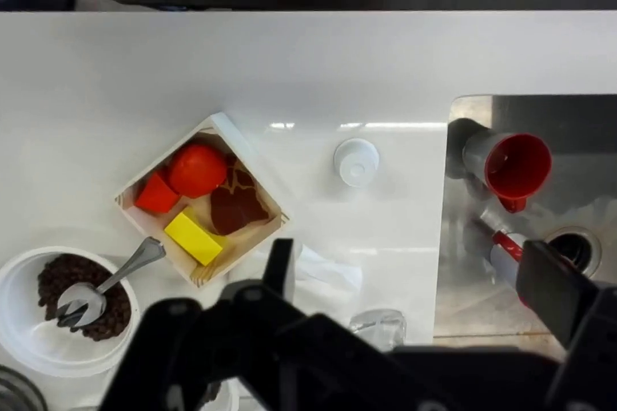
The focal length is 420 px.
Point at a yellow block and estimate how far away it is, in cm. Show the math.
Pixel: (202, 244)
Edges: (175, 217), (217, 255)
Size in the image = sqrt((217 - 175)^2 + (255 - 217)^2) = 57 px
Real size: about 6.2 cm
Depth = focal length * real size / size in the image = 420 * 6.2 / 57 = 45.7 cm
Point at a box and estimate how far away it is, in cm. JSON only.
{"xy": [258, 232], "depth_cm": 47.8}
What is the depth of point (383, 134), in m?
0.469
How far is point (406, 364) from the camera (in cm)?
8.4
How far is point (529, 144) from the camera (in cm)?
55.0
